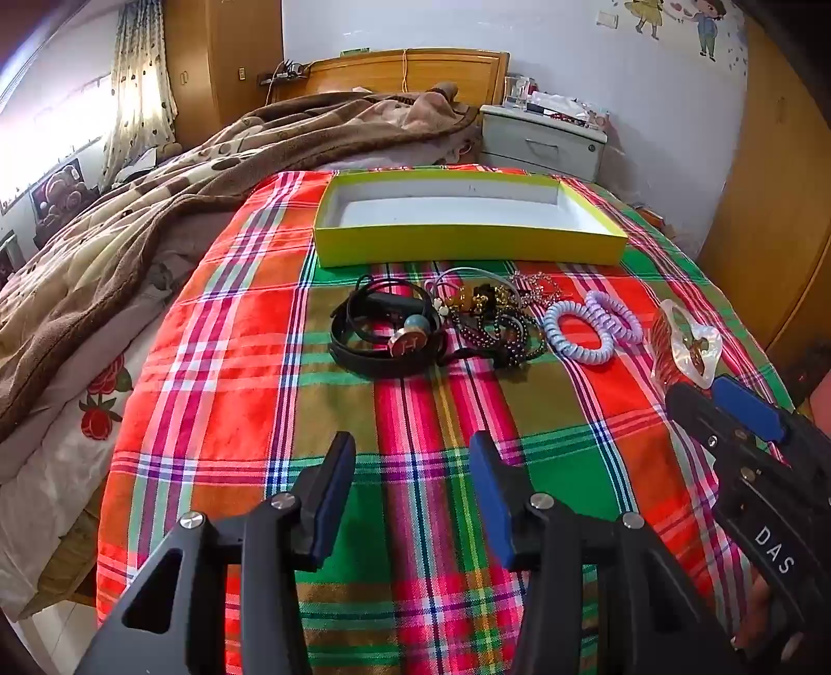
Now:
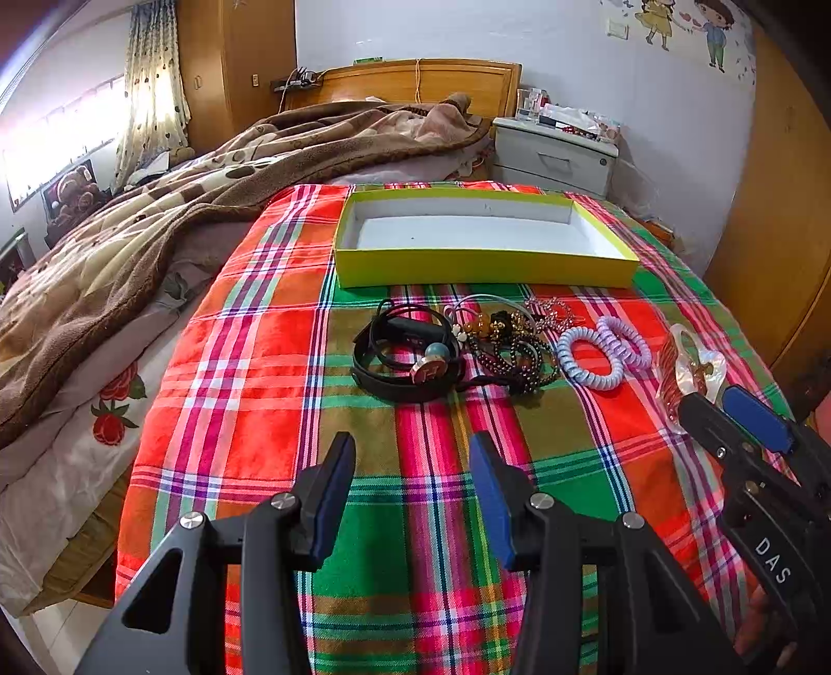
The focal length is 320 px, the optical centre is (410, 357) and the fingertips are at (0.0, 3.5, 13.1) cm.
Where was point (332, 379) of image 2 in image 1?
[310, 356]
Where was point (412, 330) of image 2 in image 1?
[392, 305]
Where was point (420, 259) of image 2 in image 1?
[403, 236]
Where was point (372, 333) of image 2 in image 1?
[350, 307]
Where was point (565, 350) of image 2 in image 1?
[552, 324]
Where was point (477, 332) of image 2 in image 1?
[459, 305]
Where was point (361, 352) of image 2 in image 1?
[340, 329]
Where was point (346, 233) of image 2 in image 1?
[328, 214]
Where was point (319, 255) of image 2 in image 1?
[301, 238]
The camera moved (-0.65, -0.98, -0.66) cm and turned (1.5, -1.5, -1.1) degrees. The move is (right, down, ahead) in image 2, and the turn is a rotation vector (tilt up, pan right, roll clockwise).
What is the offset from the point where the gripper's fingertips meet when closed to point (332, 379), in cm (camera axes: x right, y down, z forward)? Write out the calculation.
Same point in image 1: (310, 356)
Lens distortion: small
Corrected for the turn = (310, 356) rotated by (-1.5, 1.5, 1.1) degrees = (319, 363)
Disparity in y = 363 − 379 = -16 px
Pixels from centre = 363 − 357 = 6 px
Depth = (focal length × move down − pixels from centre × move ahead) ÷ disparity = (320 × (-0.98) − 6 × (-0.66)) ÷ (-16) = (-313.6 − (-3.96)) ÷ (-16) = -309.64 ÷ (-16) = 19.4 cm
Right of the camera ≈ -4.9 cm
Down from the camera ≈ 1.4 cm
Offset = (right, down, depth) − fingertips = (-4.9, 1.4, 19.4) − (0.0, 3.5, 13.1) = (-4.9, -2.1, 6.3) cm
Would closing now pinch that exact spot? no
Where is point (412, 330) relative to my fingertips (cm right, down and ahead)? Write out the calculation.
Same point in image 1: (392, 305)
Lens distortion: small
Corrected for the turn = (392, 305) rotated by (-1.5, 1.5, 1.1) degrees = (401, 313)
Disparity in y = 313 − 330 = -17 px
Pixels from centre = 313 − 357 = -44 px
Depth = (focal length × move down − pixels from centre × move ahead) ÷ disparity = (320 × (-0.98) − (-44) × (-0.66)) ÷ (-17) = (-313.6 − 29.04) ÷ (-17) = -342.64 ÷ (-17) = 20.2 cm
Right of the camera = (x − centre x) × depth ÷ focal length = (412 − 410) × 20.2 ÷ 320 = 0.1 cm
Down from the camera = (y − centre y) × depth ÷ focal length = (330 − 357) × 20.2 ÷ 320 = -1.7 cm
Offset = (right, down, depth) − fingertips = (0.1, -1.7, 20.2) − (0.0, 3.5, 13.1) = (0.1, -5.2, 7.1) cm
Would closing now pinch that exact spot? no
